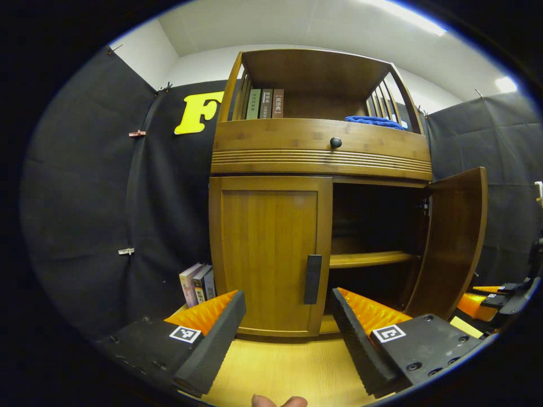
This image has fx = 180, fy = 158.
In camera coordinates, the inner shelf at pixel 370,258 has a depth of 0.394 metres.
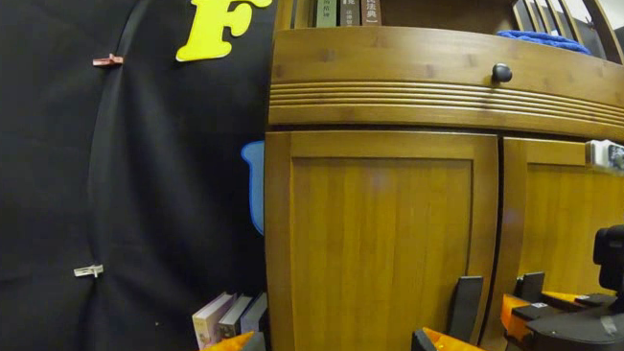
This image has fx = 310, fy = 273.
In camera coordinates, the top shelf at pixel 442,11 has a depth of 0.694 metres.
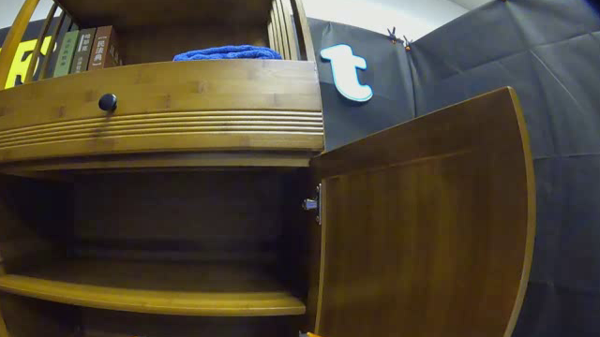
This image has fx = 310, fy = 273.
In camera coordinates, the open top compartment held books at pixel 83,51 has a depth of 0.546 metres.
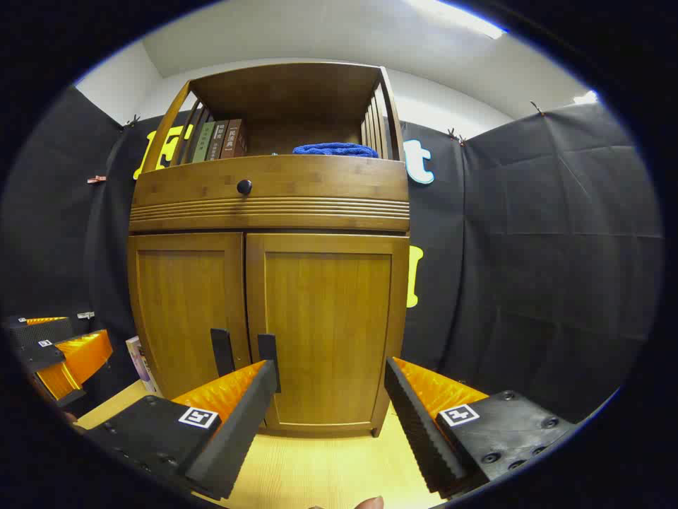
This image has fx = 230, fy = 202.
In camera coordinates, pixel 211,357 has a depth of 0.361 metres.
